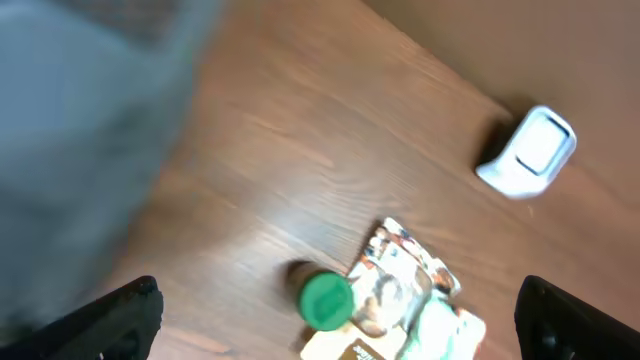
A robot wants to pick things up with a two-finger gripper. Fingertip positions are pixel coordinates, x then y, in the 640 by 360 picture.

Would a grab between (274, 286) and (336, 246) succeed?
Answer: No

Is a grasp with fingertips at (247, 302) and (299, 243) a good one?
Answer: No

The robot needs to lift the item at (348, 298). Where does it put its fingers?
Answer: [[298, 325], [341, 267]]

